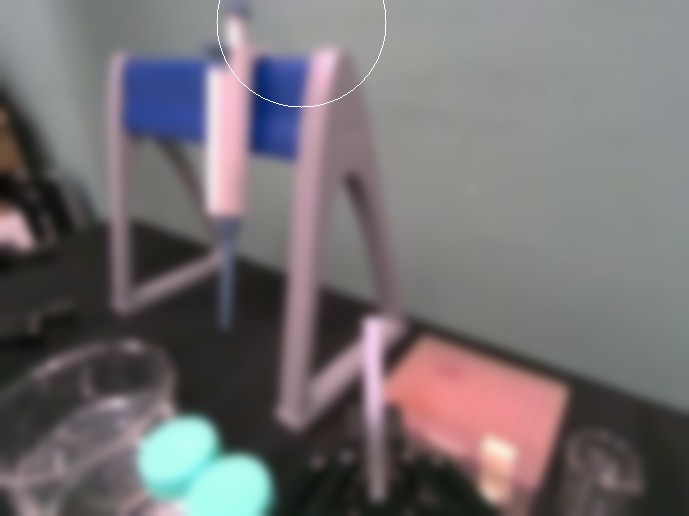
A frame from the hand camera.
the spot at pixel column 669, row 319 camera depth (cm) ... 57.2
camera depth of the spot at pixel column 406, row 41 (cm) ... 61.5
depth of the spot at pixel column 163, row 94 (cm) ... 38.6
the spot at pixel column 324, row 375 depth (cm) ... 37.4
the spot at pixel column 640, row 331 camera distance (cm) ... 60.0
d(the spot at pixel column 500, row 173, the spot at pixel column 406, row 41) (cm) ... 23.7
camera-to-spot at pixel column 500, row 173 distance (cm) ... 61.9
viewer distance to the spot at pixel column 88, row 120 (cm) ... 125.3
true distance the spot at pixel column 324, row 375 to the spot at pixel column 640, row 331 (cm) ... 49.2
